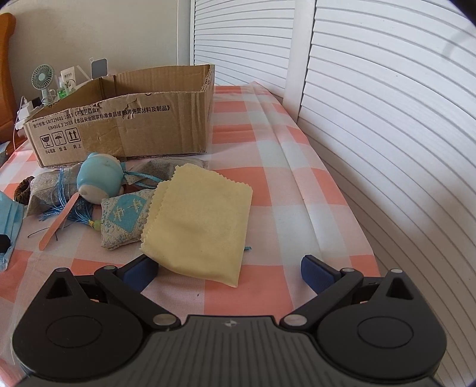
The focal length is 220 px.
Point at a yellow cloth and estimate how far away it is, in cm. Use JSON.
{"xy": [194, 233], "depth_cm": 14.5}
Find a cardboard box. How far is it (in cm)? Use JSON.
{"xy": [149, 112], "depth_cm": 20.0}
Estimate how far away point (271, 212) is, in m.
0.18
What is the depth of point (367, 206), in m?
0.31
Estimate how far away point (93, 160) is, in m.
0.16
